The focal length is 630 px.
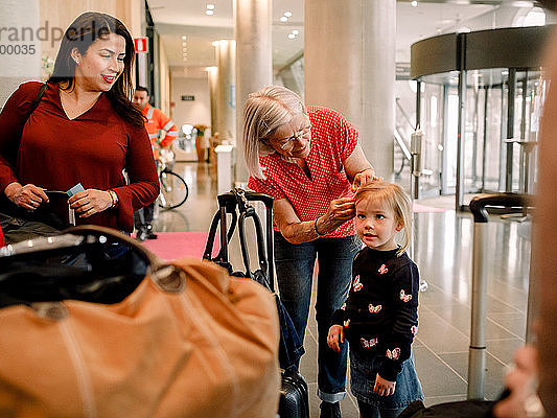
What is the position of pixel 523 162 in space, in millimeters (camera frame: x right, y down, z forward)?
(4981, -947, 12898)

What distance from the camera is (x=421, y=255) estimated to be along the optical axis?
286 inches

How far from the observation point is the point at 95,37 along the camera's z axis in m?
2.39

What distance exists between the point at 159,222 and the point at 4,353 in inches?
356

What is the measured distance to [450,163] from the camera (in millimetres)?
15398

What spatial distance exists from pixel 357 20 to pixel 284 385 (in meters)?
3.53

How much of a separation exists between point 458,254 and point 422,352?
3.60 m

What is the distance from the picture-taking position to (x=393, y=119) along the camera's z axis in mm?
5112

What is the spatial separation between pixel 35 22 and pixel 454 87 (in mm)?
11191

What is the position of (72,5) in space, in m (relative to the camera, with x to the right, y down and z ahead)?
(-2.50, -2.47, 7.64)

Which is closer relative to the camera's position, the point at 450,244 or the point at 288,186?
the point at 288,186

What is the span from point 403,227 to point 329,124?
1.98 feet

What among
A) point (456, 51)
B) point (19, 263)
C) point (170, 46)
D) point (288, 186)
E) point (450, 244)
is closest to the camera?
point (19, 263)

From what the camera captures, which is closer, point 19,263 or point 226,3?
point 19,263

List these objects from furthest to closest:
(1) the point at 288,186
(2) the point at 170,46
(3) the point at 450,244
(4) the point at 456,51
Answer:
1. (2) the point at 170,46
2. (4) the point at 456,51
3. (3) the point at 450,244
4. (1) the point at 288,186

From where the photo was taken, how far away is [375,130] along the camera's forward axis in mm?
5001

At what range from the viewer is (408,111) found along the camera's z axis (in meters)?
19.8

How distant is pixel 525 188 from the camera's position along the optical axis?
1147 cm

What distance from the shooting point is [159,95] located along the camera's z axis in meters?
22.8

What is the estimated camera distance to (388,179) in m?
4.98

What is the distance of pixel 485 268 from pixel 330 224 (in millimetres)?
818

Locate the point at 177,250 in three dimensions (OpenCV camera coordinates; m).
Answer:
(-1.17, 0.47, 7.24)

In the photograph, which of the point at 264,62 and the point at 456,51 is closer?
the point at 456,51
